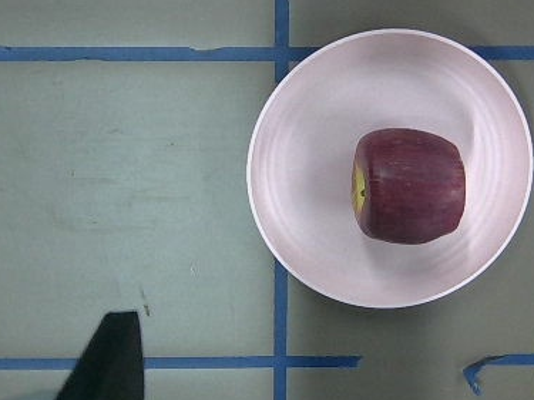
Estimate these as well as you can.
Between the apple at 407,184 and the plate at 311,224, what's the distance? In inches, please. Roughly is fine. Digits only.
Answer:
4
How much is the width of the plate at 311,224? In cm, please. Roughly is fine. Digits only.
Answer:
20
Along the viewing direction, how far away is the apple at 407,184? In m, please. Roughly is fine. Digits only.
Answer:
0.40
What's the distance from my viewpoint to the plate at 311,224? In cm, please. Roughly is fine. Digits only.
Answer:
49
